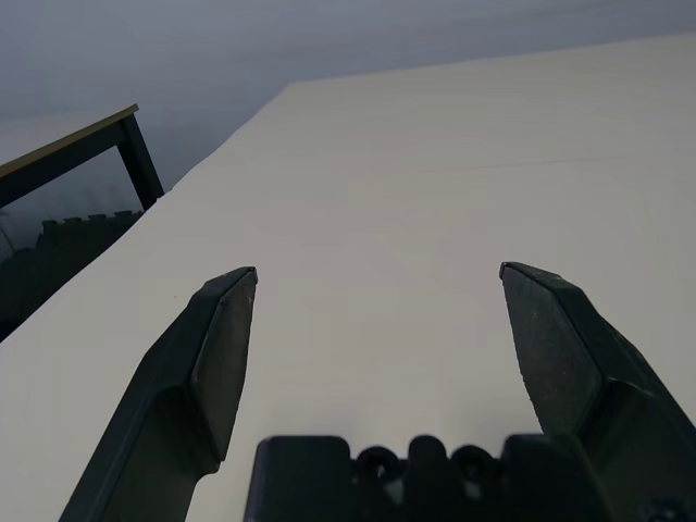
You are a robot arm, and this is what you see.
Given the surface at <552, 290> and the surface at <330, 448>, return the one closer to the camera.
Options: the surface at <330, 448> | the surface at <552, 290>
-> the surface at <330, 448>
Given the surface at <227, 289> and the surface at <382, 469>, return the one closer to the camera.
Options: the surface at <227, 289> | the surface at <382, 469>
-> the surface at <382, 469>
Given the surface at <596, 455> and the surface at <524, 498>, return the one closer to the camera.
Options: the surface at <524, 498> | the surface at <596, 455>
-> the surface at <524, 498>
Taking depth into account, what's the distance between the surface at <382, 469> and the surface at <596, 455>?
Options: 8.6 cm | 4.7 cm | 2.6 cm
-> 4.7 cm
